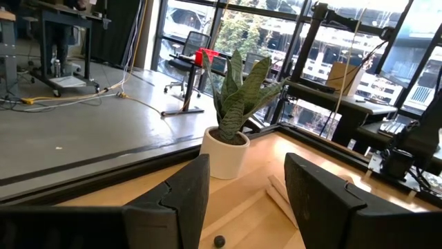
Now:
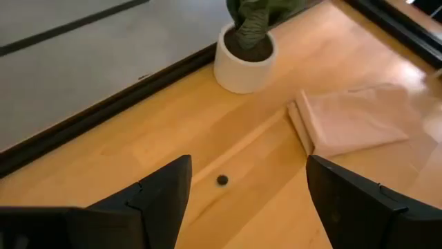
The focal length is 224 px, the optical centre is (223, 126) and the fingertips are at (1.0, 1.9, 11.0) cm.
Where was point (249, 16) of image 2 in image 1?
[230, 108]
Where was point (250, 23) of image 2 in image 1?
[230, 113]
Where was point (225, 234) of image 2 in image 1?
out of view
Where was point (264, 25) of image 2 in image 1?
[241, 115]
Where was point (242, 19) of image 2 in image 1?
[223, 115]
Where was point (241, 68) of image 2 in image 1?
[225, 149]
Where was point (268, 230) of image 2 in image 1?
out of view
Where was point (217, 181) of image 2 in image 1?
[214, 243]
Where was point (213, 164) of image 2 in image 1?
[210, 229]
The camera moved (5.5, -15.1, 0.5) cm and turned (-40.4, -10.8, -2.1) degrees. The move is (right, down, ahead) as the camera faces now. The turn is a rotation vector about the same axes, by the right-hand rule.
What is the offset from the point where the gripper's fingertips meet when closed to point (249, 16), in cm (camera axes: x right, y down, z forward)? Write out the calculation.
Match in image 1: (230, 108)
Lens distortion: small
Without the rotation = (230, 108) rotated by (40.4, 10.8, 2.1) degrees = (292, -101)
Shift in y = -101 - 16 = -117 px
Pixels from centre = -101 - 126 = -227 px
Depth = (focal length × move down - pixels from centre × move ahead) / shift = (224 × (-15.1) - (-227) × 0.5) / (-117) = (-3382.4 - (-113.5)) / (-117) = -3268.9 / (-117) = 27.9 cm
Right of the camera = (x - centre x) × depth / focal length = (249 - 223) × 27.9 / 224 = 3.2 cm
Down from the camera = (y - centre y) × depth / focal length = (16 - 126) × 27.9 / 224 = -13.7 cm
From the fingertips = (right, down, depth) - fingertips = (3.2, -13.7, 27.9) - (1.0, 1.9, 11.0) = (2.2, -15.6, 16.9) cm
Would the fingertips close on that exact spot? no
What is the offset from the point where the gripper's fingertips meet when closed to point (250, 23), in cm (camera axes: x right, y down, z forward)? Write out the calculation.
Match in image 1: (230, 113)
Lens distortion: small
Without the rotation = (230, 113) rotated by (40.4, 10.8, 2.1) degrees = (291, -91)
Shift in y = -91 - 23 = -114 px
Pixels from centre = -91 - 126 = -217 px
Depth = (focal length × move down - pixels from centre × move ahead) / shift = (224 × (-15.1) - (-217) × 0.5) / (-114) = (-3382.4 - (-108.5)) / (-114) = -3273.9 / (-114) = 28.7 cm
Right of the camera = (x - centre x) × depth / focal length = (250 - 223) × 28.7 / 224 = 3.5 cm
Down from the camera = (y - centre y) × depth / focal length = (23 - 126) × 28.7 / 224 = -13.2 cm
From the fingertips = (right, down, depth) - fingertips = (3.5, -13.2, 28.7) - (1.0, 1.9, 11.0) = (2.5, -15.1, 17.7) cm
Would the fingertips close on that exact spot? no
